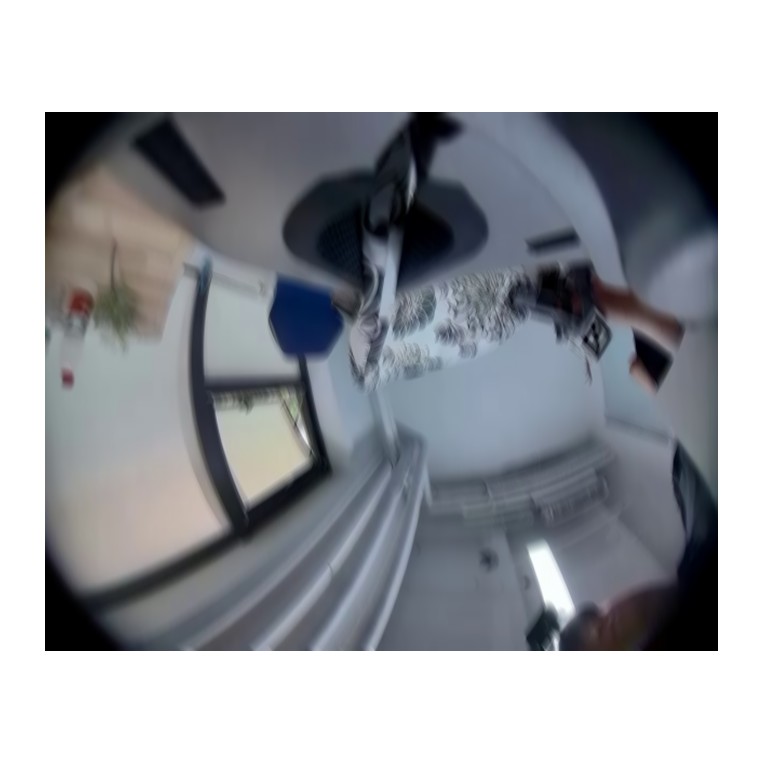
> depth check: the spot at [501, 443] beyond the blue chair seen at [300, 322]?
yes
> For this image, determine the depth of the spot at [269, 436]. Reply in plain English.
I'd say 3.8 ft.
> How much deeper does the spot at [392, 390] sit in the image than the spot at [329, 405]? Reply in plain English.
Around 2.7 ft deeper.
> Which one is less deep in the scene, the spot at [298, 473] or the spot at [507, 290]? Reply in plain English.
the spot at [507, 290]
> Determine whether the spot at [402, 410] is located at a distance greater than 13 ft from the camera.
no
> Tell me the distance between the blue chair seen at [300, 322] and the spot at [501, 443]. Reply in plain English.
The distance is about 8.0 ft.
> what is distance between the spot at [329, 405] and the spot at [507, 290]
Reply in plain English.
Approximately 4.5 ft.
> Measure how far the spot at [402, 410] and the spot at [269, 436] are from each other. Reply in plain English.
Best guess: 5.2 ft.
